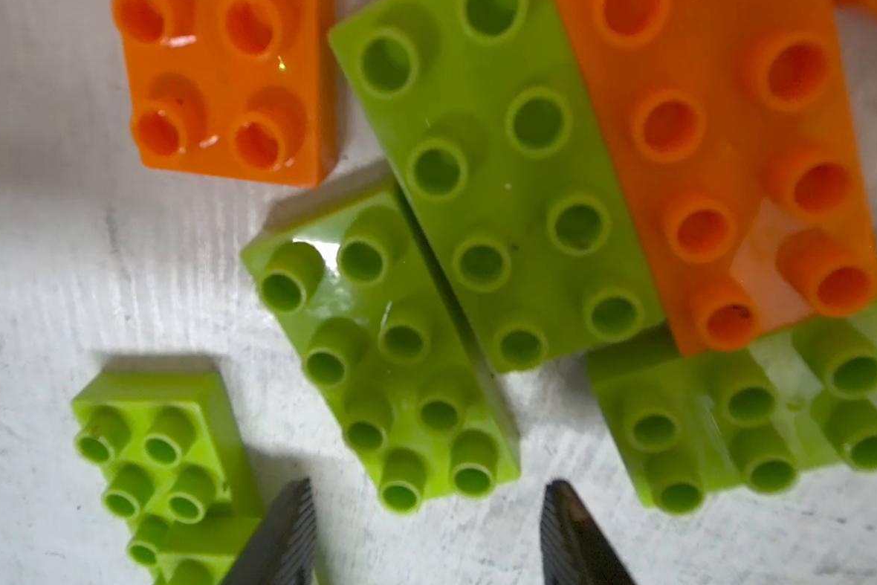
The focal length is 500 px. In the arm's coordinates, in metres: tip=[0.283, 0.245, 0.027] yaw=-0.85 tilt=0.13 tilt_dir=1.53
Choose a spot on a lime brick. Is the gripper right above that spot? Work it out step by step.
Lime brick: at (389, 350)
Where the gripper would land: (426, 489)
Error right in the picture ≈ -0.006 m
Error up in the picture ≈ 0.031 m
Picture right, in the arm's axes = (cos(yaw), sin(yaw)) = (cos(-0.85), sin(-0.85)) = (0.660, -0.751)
Picture up, in the arm's axes = (-sin(yaw), cos(yaw)) = (0.751, 0.660)
Move = error right * picture right + error up * picture up = -0.006 * (0.660, -0.751) + 0.031 * (0.751, 0.660) = (0.019, 0.025) m
Target = tip + move = (0.283, 0.245) + (0.019, 0.025) = (0.302, 0.270) m
Length of the move = sqrt(0.019^2 + 0.025^2) = 0.031 m
Lined up (within 0.02 m)? 0.031 >= 0.02, so no
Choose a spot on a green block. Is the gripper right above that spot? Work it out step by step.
Green block: at (157, 459)
Where the gripper would land: (426, 489)
Error right in the picture ≈ -0.059 m
Error up in the picture ≈ -0.001 m
Picture right, in the arm's axes = (cos(yaw), sin(yaw)) = (cos(-0.85), sin(-0.85)) = (0.660, -0.751)
Picture up, in the arm's axes = (-sin(yaw), cos(yaw)) = (0.751, 0.660)
Move = error right * picture right + error up * picture up = -0.059 * (0.660, -0.751) + (-0.001) * (0.751, 0.660) = (-0.040, 0.044) m
Target = tip + move = (0.283, 0.245) + (-0.040, 0.044) = (0.243, 0.289) m
Length of the move = sqrt((-0.040)^2 + 0.044^2) = 0.059 m
Lined up (within 0.02 m)? 0.059 >= 0.02, so no
